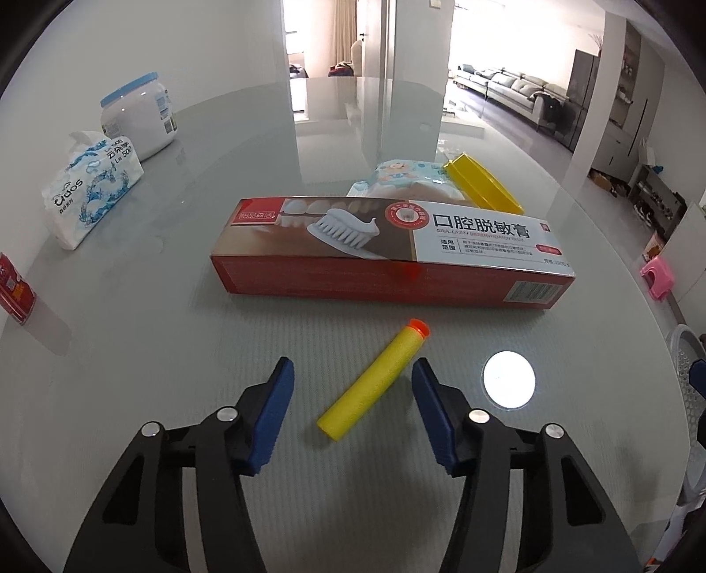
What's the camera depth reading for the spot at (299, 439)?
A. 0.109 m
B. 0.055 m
A.
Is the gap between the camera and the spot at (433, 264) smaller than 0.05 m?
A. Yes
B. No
B.
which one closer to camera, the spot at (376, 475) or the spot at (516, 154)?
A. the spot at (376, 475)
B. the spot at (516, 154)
A.
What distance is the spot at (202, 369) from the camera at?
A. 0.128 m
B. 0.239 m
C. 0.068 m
A.
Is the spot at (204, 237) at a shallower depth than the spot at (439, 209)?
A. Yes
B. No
B.
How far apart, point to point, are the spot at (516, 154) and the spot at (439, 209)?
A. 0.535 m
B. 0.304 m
B.
